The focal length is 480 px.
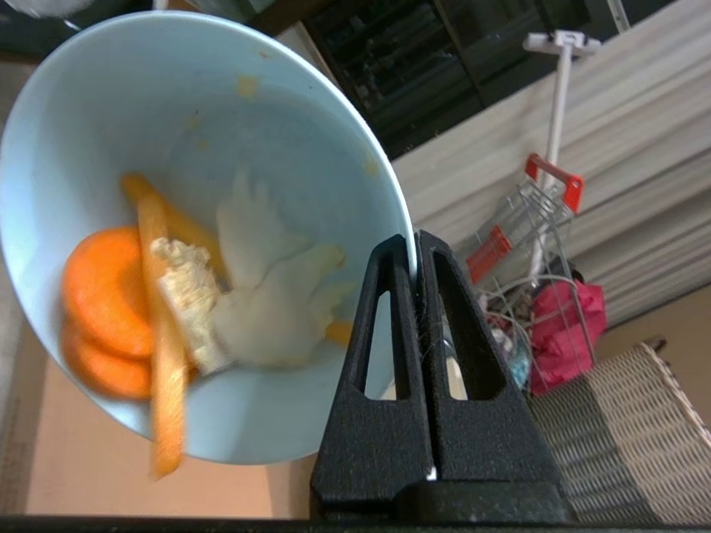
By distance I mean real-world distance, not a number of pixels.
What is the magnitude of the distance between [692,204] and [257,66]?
1.830m

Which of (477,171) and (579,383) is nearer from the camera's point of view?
(579,383)

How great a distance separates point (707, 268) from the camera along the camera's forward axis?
1587mm

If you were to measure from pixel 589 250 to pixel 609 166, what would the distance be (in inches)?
11.36

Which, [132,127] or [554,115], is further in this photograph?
[554,115]

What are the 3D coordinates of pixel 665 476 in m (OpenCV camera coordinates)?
(0.536, 0.363, 0.798)

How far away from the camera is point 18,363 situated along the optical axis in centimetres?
68.3

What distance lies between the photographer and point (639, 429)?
840 millimetres

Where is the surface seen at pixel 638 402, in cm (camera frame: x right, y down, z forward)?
(53.0, 25.4, 86.7)

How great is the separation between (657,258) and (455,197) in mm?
728

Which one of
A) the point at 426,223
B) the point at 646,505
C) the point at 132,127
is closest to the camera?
the point at 132,127

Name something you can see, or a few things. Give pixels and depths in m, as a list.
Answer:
- dish (118, 111): 0.147 m

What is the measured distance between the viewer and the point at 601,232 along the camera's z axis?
160.9 centimetres

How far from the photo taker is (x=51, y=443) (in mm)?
605

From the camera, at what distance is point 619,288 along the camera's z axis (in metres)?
1.647

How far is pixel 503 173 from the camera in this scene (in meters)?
1.587

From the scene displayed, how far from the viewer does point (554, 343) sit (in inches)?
52.52

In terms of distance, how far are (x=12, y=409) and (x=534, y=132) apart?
154.6cm
